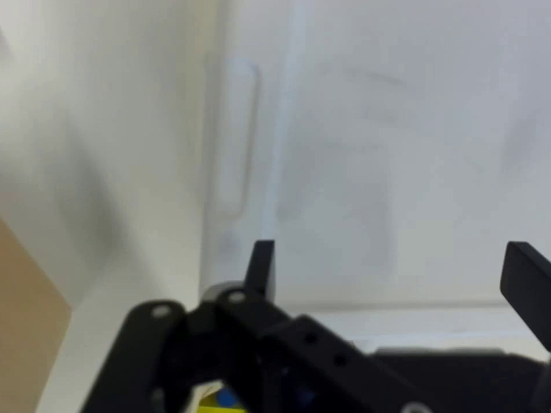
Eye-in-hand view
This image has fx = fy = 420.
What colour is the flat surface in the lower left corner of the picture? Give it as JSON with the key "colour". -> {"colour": "tan"}
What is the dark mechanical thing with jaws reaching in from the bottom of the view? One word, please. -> Gripper
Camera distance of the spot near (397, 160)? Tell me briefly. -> Estimated at 11.0 inches.
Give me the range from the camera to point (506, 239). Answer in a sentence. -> The depth is 12.3 inches.
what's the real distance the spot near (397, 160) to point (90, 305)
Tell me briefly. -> Just about 9.5 inches.
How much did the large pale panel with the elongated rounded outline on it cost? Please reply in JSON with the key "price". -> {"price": "can't tell from the photo"}
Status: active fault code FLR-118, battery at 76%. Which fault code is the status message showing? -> The active fault code is FLR-118.
